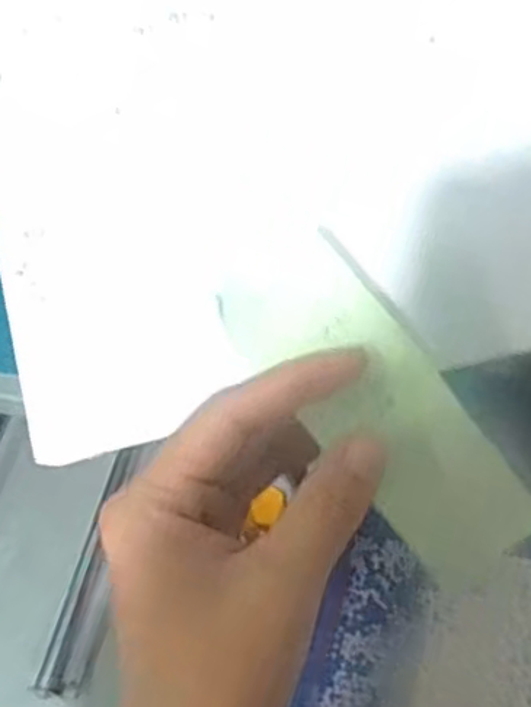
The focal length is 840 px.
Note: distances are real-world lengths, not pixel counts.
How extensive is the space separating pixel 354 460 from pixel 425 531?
4.1 centimetres

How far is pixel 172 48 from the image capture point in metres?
0.352

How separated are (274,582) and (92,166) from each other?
20.0cm

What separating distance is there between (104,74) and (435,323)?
172mm

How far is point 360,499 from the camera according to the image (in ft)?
0.822

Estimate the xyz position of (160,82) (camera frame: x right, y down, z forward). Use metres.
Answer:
(-0.042, -0.111, 0.351)

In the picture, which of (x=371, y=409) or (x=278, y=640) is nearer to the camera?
(x=278, y=640)

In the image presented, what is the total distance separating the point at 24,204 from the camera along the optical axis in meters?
0.364

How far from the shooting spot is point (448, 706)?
0.697 meters

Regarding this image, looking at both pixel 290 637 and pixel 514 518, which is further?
pixel 514 518

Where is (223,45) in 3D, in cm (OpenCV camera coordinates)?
(-1.6, -12.6, 34.8)

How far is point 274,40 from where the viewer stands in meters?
0.346

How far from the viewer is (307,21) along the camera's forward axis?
0.346 metres

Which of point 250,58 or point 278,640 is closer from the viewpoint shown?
point 278,640

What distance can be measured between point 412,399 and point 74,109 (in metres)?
0.190

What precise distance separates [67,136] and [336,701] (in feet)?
1.801

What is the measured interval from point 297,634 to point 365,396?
0.254 ft

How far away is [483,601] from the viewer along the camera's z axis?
72.7 cm

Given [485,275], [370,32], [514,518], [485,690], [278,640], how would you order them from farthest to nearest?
[485,690] > [370,32] > [485,275] > [514,518] > [278,640]

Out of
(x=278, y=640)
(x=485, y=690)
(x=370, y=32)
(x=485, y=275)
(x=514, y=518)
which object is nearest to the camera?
(x=278, y=640)

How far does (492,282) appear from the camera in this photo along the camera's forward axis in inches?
11.50

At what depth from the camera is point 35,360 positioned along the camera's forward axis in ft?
1.162

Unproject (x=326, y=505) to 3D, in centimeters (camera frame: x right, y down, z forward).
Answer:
(1.8, 4.5, 24.6)
